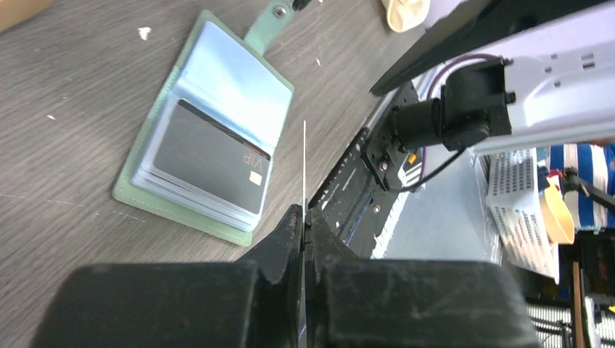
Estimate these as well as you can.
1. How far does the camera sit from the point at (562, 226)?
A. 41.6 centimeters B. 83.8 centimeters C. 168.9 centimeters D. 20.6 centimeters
B
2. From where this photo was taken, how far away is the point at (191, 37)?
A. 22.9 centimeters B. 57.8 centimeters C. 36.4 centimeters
A
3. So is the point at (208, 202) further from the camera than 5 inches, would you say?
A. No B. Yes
B
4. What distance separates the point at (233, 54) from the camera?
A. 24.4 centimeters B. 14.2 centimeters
A
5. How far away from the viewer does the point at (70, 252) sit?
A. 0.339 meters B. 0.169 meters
B
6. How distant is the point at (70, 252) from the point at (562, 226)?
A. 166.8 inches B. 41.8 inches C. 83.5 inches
B
